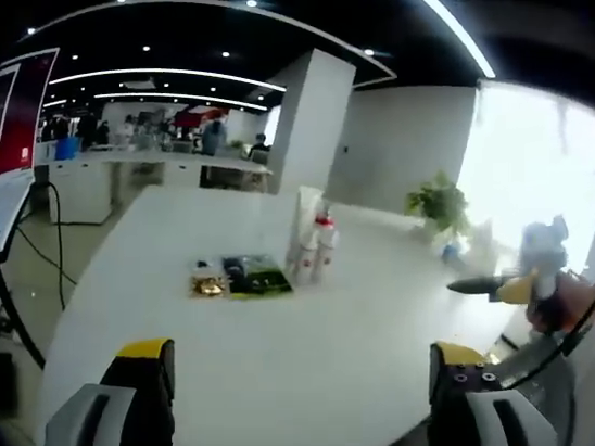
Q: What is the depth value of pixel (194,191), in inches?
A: 39.3 inches.
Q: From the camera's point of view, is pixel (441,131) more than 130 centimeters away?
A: Yep.
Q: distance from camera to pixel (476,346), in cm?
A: 31.5 centimeters.
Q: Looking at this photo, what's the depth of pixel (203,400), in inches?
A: 6.9 inches.
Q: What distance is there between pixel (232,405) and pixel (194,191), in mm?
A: 977 millimeters.
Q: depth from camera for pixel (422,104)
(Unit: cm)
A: 243.2 centimeters.
